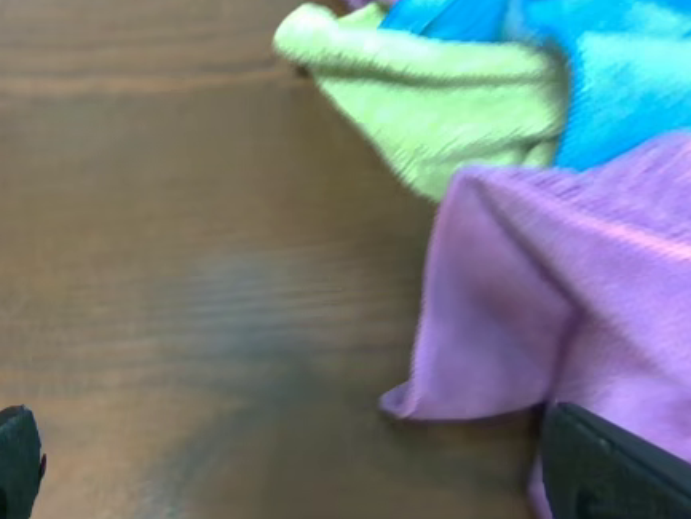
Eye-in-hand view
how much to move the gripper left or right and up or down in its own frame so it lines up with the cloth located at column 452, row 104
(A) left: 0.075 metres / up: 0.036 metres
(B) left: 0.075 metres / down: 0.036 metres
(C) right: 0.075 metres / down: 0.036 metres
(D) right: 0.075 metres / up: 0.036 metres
(D) right: 0.075 metres / up: 0.036 metres
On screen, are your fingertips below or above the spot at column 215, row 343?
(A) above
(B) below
(B) below
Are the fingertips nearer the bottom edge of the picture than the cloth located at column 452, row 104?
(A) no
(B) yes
(B) yes
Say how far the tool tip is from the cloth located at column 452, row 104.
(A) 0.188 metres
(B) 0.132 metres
(A) 0.188 metres
